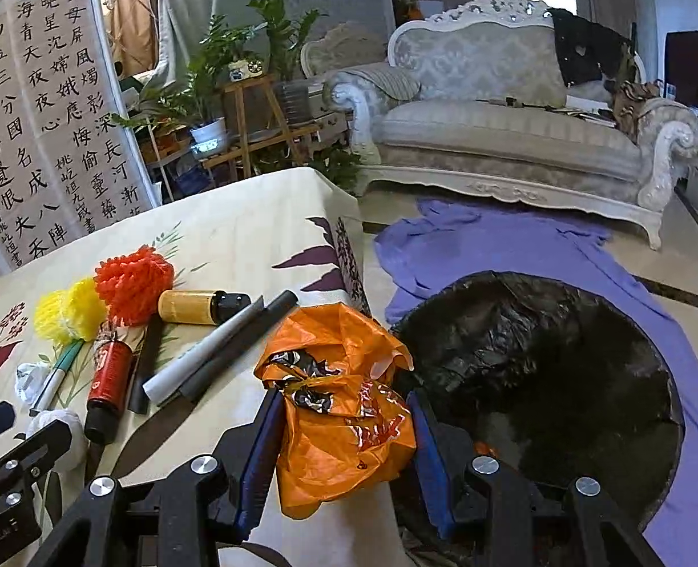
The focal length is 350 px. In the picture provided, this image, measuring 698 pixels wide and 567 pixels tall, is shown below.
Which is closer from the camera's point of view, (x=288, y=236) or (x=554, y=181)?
(x=288, y=236)

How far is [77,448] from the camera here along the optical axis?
0.135 metres

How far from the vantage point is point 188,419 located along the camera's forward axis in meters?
0.169

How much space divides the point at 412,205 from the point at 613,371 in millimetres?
1543

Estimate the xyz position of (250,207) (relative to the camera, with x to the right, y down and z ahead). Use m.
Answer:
(-0.113, -0.089, 0.389)

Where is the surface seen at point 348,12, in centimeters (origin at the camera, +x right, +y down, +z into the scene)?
(-0.1, -315.8, 319.2)

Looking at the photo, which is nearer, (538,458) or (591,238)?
(538,458)

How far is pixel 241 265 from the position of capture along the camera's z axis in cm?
28.6

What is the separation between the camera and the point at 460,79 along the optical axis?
179.4cm

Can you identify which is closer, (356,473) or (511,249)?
(356,473)

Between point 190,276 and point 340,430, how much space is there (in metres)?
0.242

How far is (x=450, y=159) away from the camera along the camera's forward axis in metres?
1.559

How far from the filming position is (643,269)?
3.610ft

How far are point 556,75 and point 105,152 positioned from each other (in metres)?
2.214

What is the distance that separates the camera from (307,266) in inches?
10.49

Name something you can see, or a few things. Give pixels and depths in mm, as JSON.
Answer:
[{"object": "black bag", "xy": [546, 383], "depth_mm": 298}, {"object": "purple cloth", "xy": [489, 252], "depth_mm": 1302}, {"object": "sofa", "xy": [506, 137], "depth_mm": 1336}, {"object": "crumpled orange plastic bag", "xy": [346, 366], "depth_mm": 113}]

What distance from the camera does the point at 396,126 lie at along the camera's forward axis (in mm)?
1577

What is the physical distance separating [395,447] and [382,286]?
1154mm
